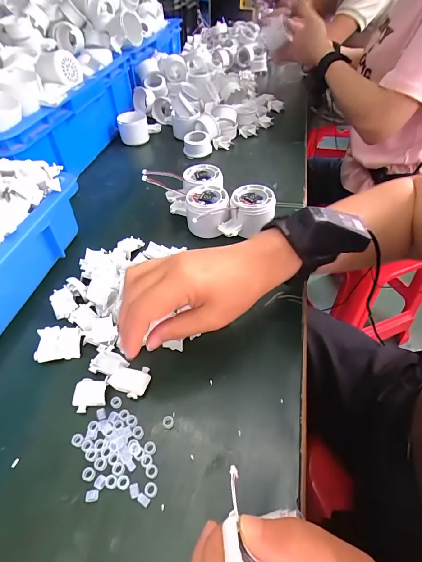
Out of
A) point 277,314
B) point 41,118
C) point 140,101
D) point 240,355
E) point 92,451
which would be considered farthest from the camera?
point 140,101

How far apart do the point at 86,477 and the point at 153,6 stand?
97.6cm

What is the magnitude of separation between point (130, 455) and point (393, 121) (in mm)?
618

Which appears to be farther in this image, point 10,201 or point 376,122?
point 376,122

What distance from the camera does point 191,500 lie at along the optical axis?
227mm

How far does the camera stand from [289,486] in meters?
0.23

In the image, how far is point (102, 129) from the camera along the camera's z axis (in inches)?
23.00

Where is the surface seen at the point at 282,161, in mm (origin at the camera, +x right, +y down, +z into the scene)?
(133, -222, 577)

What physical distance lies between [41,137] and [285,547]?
515 mm

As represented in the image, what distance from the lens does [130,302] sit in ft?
0.81

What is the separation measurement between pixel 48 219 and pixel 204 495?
0.32m

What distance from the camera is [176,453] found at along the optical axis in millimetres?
250

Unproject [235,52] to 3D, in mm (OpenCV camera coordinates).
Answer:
(79, -749, 1015)

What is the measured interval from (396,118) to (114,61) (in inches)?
20.89

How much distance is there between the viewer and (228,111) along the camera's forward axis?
0.60 metres

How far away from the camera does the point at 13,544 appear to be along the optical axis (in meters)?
0.22

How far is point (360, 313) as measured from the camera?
90.0 centimetres

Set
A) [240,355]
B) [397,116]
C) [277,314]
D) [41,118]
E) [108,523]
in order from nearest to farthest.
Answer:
[108,523] → [240,355] → [277,314] → [41,118] → [397,116]

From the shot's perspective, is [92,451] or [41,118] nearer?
[92,451]

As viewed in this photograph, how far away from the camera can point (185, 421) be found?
266 millimetres

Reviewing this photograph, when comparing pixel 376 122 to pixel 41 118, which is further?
pixel 376 122

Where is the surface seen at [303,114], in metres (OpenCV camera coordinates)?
(0.208, -0.376, 0.699)

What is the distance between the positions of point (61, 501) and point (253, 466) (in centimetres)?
14.6
